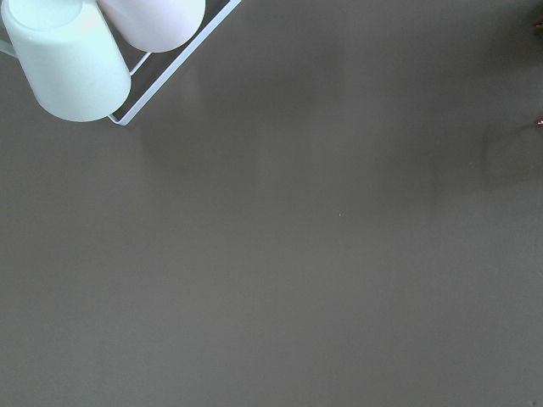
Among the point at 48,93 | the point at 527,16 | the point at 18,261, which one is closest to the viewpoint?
the point at 48,93

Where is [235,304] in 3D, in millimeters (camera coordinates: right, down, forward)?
(-37, 101, 403)

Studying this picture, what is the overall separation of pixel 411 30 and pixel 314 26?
0.092 meters

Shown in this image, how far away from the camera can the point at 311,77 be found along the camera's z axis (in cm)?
38.6

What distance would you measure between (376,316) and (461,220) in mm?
124

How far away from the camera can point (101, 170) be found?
41.3 cm

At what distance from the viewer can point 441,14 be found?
370 mm

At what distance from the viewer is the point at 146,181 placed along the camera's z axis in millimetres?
408

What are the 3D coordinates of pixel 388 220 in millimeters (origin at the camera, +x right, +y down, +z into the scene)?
(113, 14, 383)

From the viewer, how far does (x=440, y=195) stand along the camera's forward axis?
37.7 cm

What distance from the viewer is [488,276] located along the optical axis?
1.232ft

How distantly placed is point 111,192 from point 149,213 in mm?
47

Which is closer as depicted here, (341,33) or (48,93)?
(48,93)

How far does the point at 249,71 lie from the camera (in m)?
0.392

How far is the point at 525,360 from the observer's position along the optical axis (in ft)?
1.228

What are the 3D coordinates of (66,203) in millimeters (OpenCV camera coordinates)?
(-218, -2, 419)

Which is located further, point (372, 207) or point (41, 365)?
point (41, 365)

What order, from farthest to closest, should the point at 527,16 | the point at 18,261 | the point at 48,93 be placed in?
the point at 18,261, the point at 527,16, the point at 48,93

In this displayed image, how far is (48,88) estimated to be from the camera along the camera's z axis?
0.851ft

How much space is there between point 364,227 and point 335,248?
3.5cm

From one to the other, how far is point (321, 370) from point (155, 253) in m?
0.207

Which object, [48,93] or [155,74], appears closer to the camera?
[48,93]

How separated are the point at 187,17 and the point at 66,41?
0.314 ft
